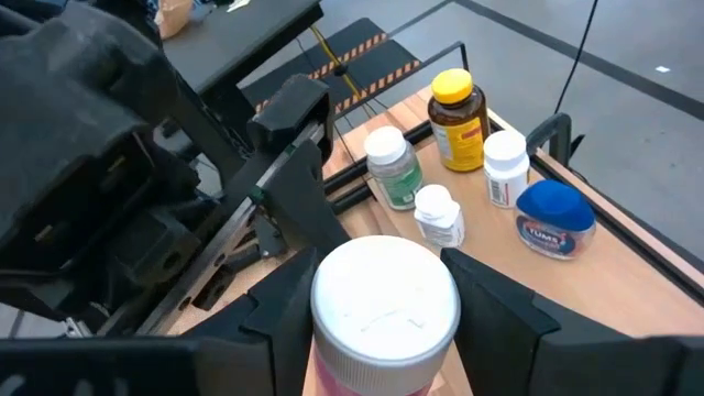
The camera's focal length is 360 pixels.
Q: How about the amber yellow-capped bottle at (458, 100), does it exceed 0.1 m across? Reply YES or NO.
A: NO
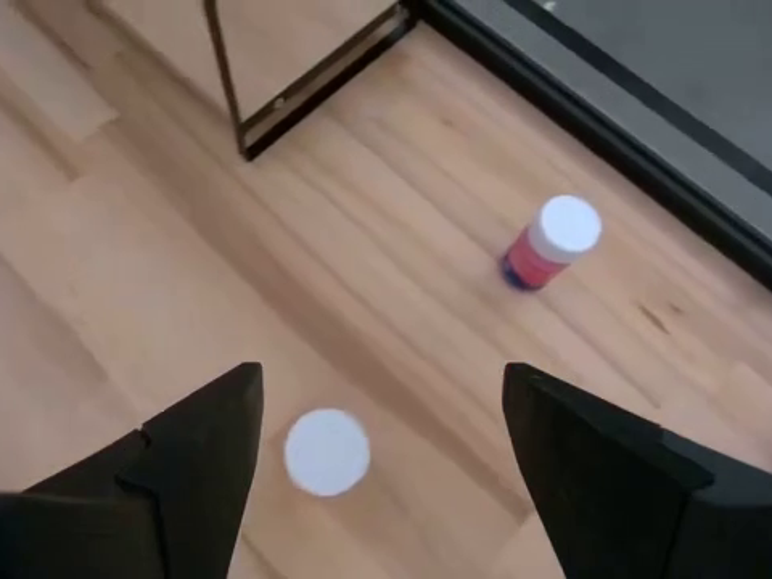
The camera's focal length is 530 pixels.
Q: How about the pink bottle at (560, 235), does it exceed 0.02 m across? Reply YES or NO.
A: YES
